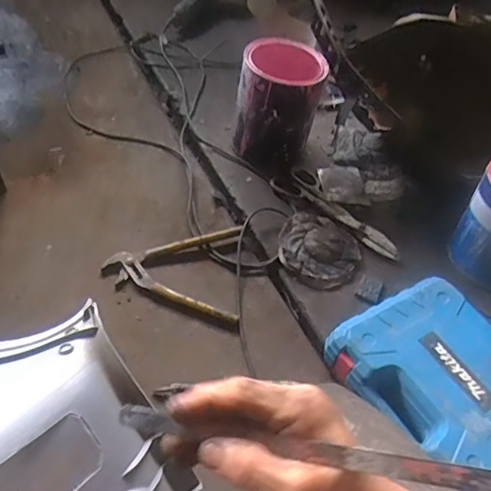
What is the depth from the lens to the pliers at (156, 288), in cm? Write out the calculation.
Edge pixels: (101, 273), (242, 227)
True span across the line of sight ≈ 25.4 cm
Span in pixels = sqrt((242 - 101)^2 + (273 - 227)^2) = 148 px
Focal length ≈ 500 px
Depth = focal length * true span / span in pixels = 500 * 25.4 / 148 = 85.8 cm
